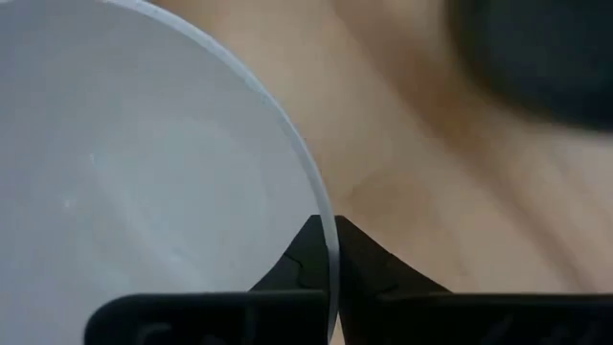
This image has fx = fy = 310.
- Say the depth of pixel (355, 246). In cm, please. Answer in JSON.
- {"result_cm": 7.9}
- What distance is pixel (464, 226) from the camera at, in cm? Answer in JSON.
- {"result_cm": 20.3}
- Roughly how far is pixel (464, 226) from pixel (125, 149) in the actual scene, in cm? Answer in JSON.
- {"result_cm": 19.9}
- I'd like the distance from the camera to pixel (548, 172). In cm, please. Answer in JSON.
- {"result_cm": 19.7}
